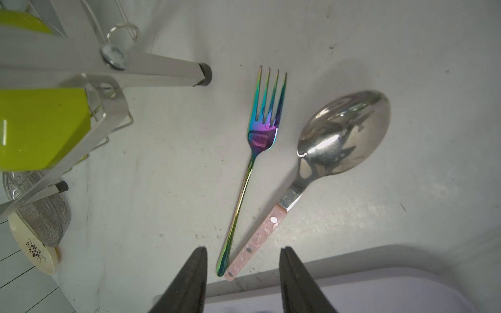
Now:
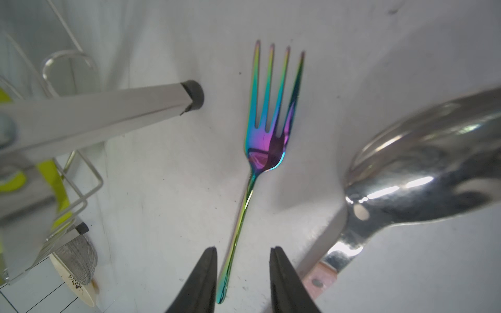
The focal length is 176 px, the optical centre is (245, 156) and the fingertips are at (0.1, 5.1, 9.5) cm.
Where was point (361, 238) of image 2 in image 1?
[304, 184]
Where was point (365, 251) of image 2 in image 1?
[305, 193]
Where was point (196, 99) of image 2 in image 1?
[207, 77]
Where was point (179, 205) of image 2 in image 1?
[174, 164]
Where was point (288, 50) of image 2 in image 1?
[278, 71]
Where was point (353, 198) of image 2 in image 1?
[300, 153]
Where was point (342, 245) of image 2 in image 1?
[291, 191]
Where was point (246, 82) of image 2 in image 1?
[245, 73]
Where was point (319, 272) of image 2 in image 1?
[276, 211]
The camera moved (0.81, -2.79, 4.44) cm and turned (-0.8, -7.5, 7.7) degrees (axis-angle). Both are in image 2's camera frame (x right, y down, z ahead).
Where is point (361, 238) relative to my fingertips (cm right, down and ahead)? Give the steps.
Match in image 1: (304, 184)
Lens distortion: small
Without the rotation = (304, 184) rotated by (0.8, 7.5, -7.7) degrees = (334, 173)
Parallax in y = 173 - 238 = -65 px
Pixels from centre = 173 - 156 = 17 px
Depth = (focal length * move down - pixels from centre * move ahead) / parallax = (176 * (-2.79) - 17 * 4.44) / (-65) = (-491.04 - 75.48) / (-65) = -566.52 / (-65) = 8.7 cm
Right of the camera ≈ 5.8 cm
Down from the camera ≈ 3.8 cm
Offset = (right, down, depth) - fingertips = (5.8, 3.8, 8.7) - (0.1, 5.1, 9.5) = (5.7, -1.3, -0.8) cm
Is that point where the fingertips would close? no
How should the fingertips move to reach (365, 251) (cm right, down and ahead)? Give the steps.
Match in image 1: (305, 193)
Lens distortion: small
Without the rotation = (305, 193) rotated by (0.8, 7.5, -7.7) degrees = (336, 182)
Parallax in y = 182 - 251 = -69 px
Pixels from centre = 182 - 156 = 26 px
Depth = (focal length * move down - pixels from centre * move ahead) / parallax = (176 * (-2.79) - 26 * 4.44) / (-69) = (-491.04 - 115.44) / (-69) = -606.48 / (-69) = 8.8 cm
Right of the camera ≈ 6.0 cm
Down from the camera ≈ 4.4 cm
Offset = (right, down, depth) - fingertips = (6.0, 4.4, 8.8) - (0.1, 5.1, 9.5) = (5.9, -0.7, -0.7) cm
Is that point where the fingertips would close? no
